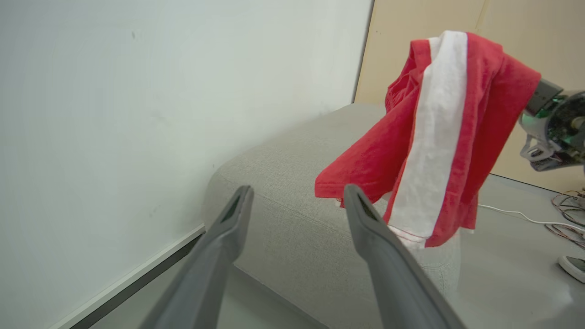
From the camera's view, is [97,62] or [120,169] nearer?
[97,62]

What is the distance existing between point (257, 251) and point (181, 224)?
11.84 inches

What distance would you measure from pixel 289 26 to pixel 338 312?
0.860 metres

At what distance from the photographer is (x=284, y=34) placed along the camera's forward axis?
0.755 metres

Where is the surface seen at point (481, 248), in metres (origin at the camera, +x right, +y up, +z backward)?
(0.724, -0.280, -0.817)

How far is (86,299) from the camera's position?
46.8cm

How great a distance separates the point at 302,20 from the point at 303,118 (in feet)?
1.303

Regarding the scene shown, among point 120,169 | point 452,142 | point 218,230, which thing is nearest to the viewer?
point 218,230

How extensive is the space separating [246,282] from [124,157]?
44.9 cm

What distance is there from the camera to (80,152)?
0.386 m

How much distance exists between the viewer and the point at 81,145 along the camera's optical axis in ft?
1.258

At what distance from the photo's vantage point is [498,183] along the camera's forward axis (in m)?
1.240

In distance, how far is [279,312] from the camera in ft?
1.892

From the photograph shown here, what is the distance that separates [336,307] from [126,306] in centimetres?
52.8

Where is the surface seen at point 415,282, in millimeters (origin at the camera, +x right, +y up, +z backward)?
(34, -30, -60)

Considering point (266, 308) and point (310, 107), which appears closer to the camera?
point (266, 308)

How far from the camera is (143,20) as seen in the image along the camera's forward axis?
15.85 inches

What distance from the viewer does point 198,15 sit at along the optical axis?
0.486 meters

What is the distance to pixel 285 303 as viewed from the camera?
50.7cm

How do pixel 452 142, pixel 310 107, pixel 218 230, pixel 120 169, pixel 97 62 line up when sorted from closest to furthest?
pixel 218 230 → pixel 452 142 → pixel 97 62 → pixel 120 169 → pixel 310 107

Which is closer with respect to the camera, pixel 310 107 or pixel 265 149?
pixel 265 149

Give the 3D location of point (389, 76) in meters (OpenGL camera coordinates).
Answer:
(0.581, 0.584, -1.302)

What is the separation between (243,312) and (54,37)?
66.6 centimetres
